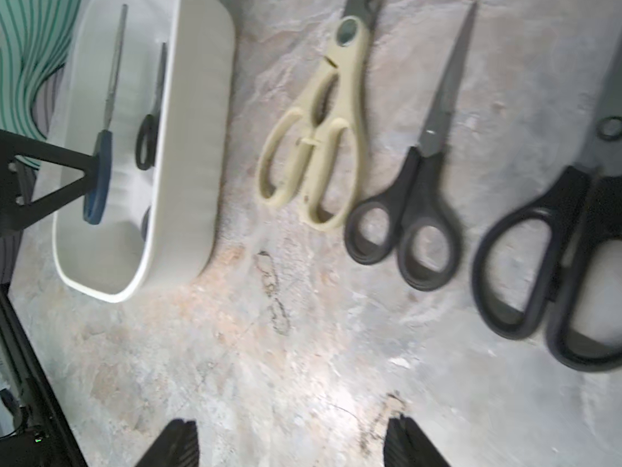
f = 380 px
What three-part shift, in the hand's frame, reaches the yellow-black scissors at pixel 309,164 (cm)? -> The move is 1.5cm to the right, 1.0cm up and 17.5cm forward.
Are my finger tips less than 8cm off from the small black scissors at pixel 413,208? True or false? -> false
